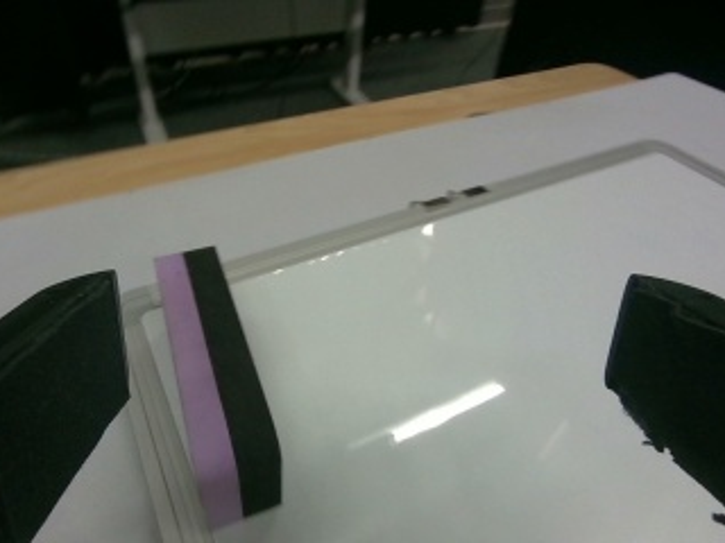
Which one is farther, camera-wise: the whiteboard at [474, 340] or pixel [282, 59]?
=> pixel [282, 59]
Work out how far pixel [23, 66] is from the whiteboard at [474, 340]. In metres, please.
=> about 1.630 meters
How far is it from pixel [578, 378] over to pixel [282, 59]? In metres, please.
=> about 2.066 meters
Distance from pixel [590, 152] to pixel [522, 322]? In metres, please.
=> about 0.226 meters
